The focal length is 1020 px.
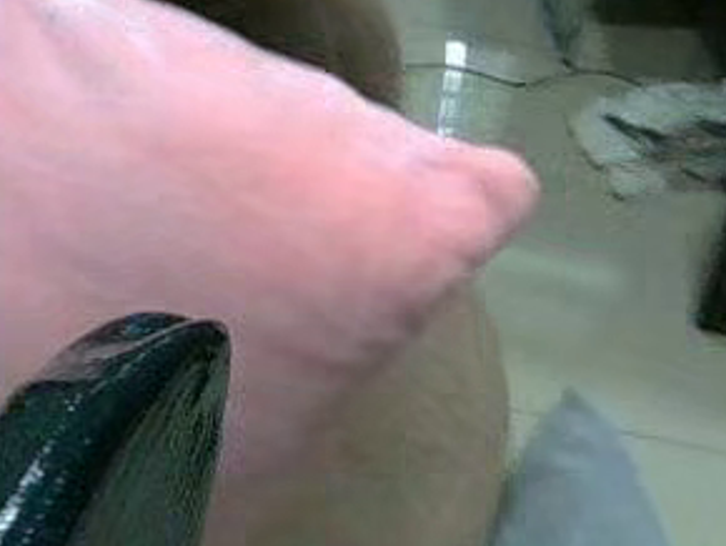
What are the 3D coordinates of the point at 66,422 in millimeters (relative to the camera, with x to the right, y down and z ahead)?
(-20, 10, 74)

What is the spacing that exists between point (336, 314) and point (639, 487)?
0.52 m

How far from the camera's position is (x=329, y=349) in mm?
243

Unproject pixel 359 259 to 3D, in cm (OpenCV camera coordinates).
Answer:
(-0.1, -0.3, 23.9)

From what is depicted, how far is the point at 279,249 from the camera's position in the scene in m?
0.23

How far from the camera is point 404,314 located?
0.25 m

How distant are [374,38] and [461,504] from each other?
0.38 m

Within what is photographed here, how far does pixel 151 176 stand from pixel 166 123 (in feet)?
0.04

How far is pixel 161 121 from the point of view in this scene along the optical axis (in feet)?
0.76

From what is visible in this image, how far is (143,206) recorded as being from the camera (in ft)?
0.75

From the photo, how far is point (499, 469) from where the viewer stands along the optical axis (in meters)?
0.69

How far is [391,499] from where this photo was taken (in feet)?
2.04

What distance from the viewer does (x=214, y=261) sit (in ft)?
0.76

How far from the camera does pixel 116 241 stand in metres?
0.23

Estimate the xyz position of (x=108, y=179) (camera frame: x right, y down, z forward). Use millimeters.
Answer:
(-54, -20, 227)

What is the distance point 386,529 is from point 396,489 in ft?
0.10
